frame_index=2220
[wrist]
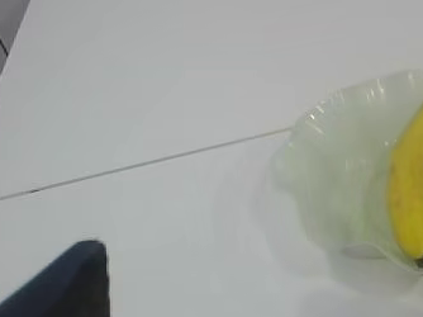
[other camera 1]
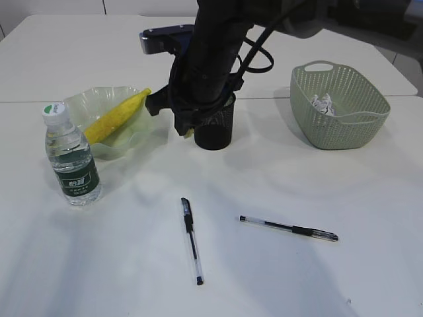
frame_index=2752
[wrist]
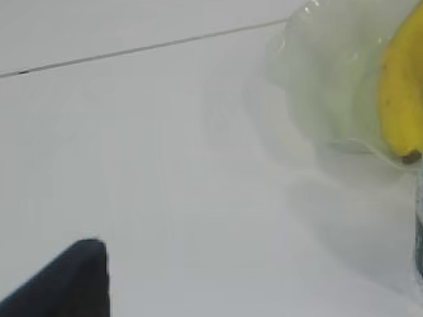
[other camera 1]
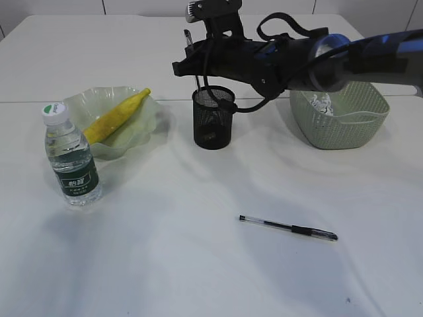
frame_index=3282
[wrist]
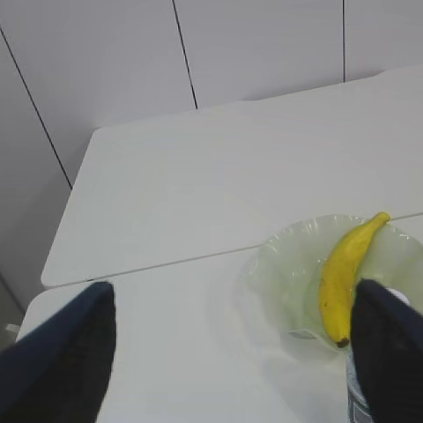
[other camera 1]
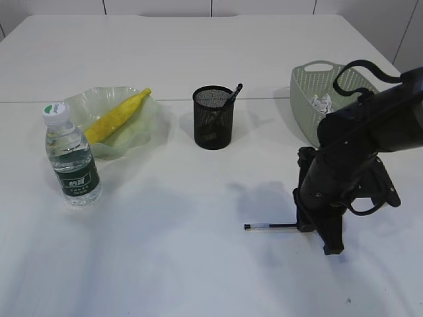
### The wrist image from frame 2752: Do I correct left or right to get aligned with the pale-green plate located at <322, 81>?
right

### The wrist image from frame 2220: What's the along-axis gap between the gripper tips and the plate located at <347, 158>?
15.3 inches

